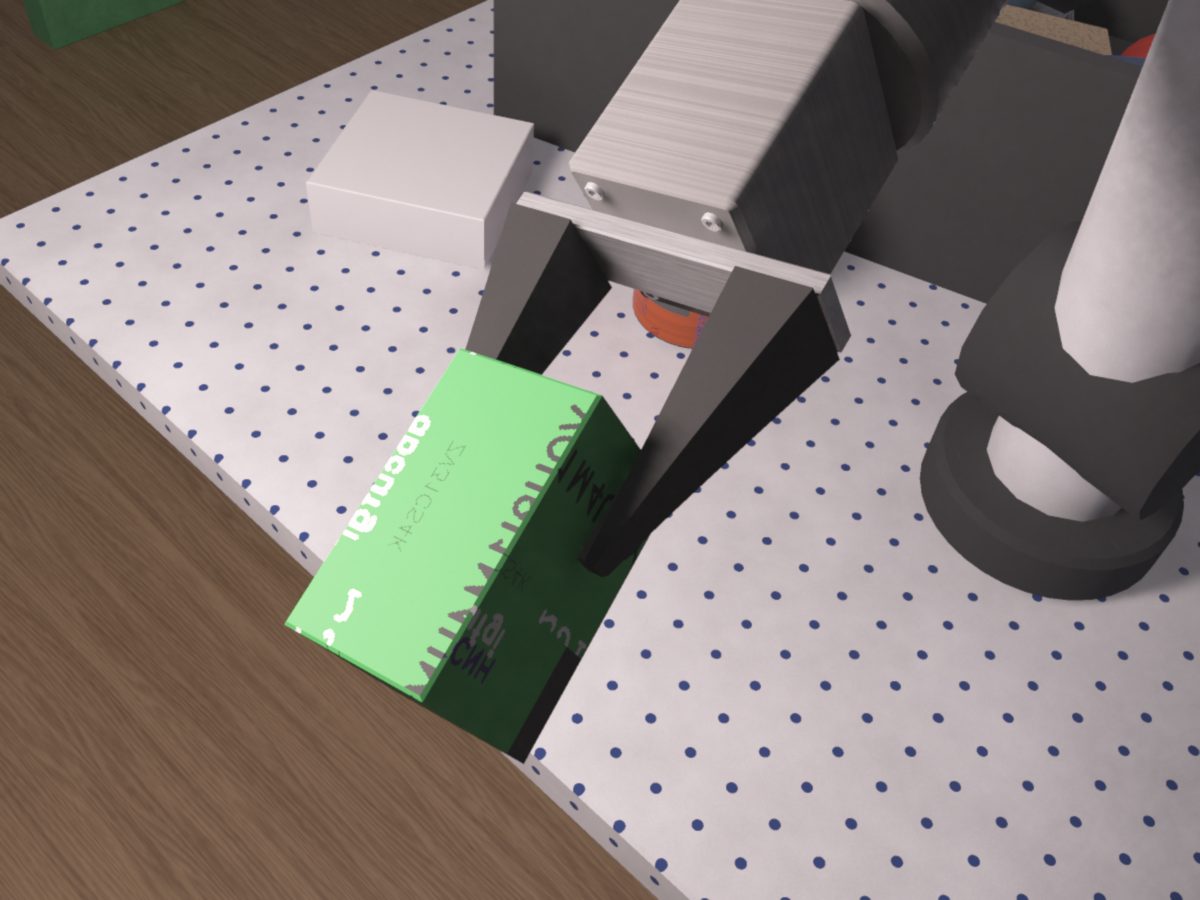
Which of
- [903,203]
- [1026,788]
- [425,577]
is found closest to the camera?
[425,577]

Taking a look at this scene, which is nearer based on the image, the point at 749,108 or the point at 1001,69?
the point at 749,108

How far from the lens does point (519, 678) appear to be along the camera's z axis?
25.2 centimetres

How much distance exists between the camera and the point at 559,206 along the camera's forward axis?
0.29 metres

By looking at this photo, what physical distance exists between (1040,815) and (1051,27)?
22.77 inches

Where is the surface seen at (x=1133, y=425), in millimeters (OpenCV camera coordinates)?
(232, -11, 508)

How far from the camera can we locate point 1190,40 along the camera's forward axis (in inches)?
15.56

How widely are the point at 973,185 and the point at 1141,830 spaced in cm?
37.1

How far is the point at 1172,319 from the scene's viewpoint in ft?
1.55

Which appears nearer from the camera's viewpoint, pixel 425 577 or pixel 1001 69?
pixel 425 577

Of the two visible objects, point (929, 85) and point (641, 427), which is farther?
point (641, 427)

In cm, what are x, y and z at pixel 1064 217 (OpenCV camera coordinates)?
(27.1, -13.5, 67.9)

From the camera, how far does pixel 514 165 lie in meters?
0.74

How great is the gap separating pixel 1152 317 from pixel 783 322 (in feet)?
0.96

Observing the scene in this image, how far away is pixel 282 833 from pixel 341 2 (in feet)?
5.41

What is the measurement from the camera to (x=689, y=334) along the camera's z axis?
683mm

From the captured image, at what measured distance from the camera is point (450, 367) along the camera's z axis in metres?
0.27

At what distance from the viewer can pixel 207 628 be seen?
4.363 feet

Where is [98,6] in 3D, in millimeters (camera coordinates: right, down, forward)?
(-894, -790, 2079)

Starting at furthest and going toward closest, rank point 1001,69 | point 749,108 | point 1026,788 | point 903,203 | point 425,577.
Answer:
point 903,203 > point 1001,69 > point 1026,788 > point 749,108 > point 425,577

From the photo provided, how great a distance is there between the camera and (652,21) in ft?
2.36

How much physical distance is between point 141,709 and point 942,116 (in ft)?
3.36

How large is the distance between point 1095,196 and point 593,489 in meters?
0.33
